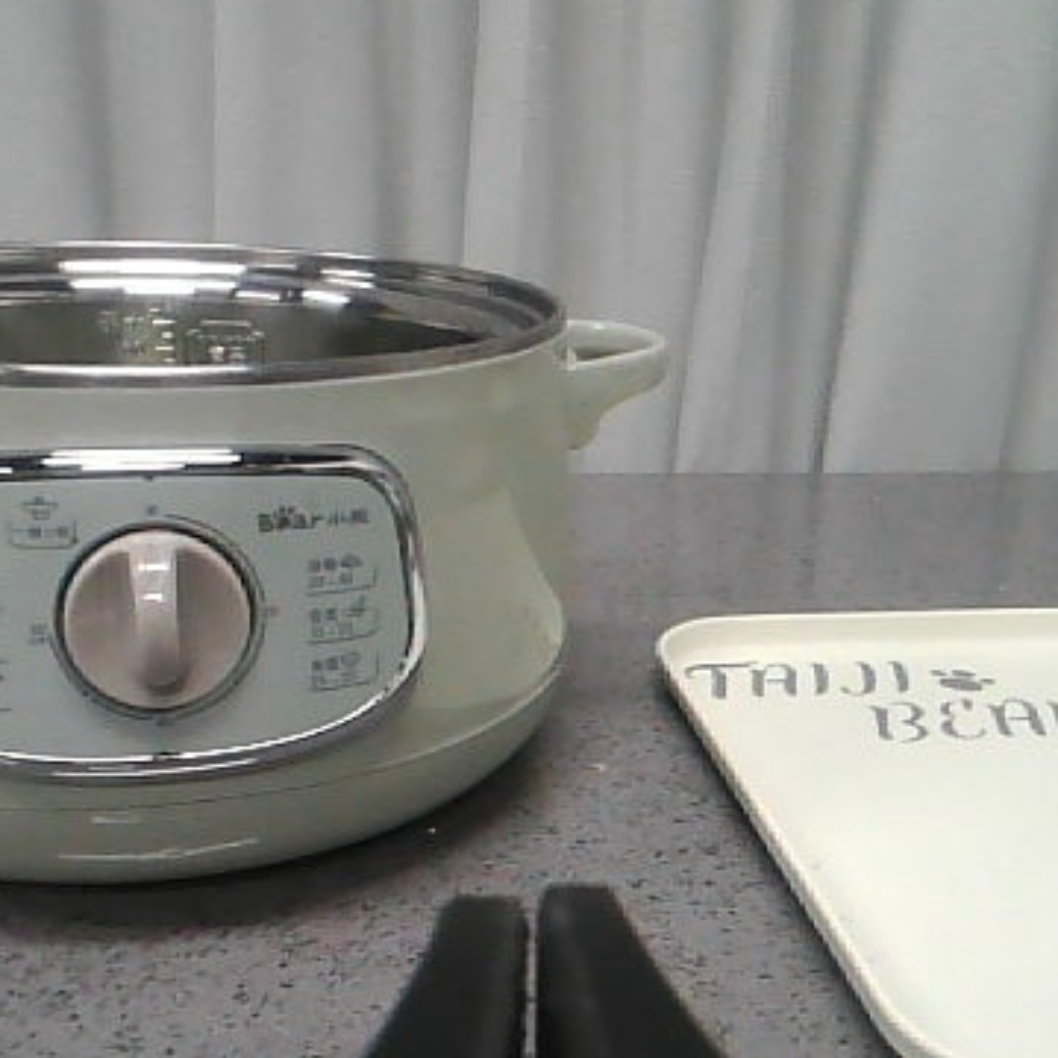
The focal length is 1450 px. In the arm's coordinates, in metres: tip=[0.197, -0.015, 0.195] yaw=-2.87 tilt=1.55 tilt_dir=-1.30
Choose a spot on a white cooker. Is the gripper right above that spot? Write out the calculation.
White cooker: at (98, 559)
Going straight down, the gripper lands: below the picture
Offset right in the picture ≈ -0.083 m
Offset up in the picture ≈ 0.188 m
Picture right, in the arm's axes = (cos(yaw), sin(yaw)) = (cos(-2.87), sin(-2.87)) = (-0.963, -0.268)
Picture up, in the arm's axes = (-sin(yaw), cos(yaw)) = (0.268, -0.963)
Move = offset right × picture right + offset up × picture up = -0.083 × (-0.963, -0.268) + 0.188 × (0.268, -0.963) = (0.130, -0.159) m
Target = tip + move = (0.197, -0.015) + (0.130, -0.159) = (0.327, -0.174) m
Distance to move = √(0.130² + (-0.159)²) = 0.205 m
Lined up (within 0.02 m)? 0.205 ≥ 0.02, so no
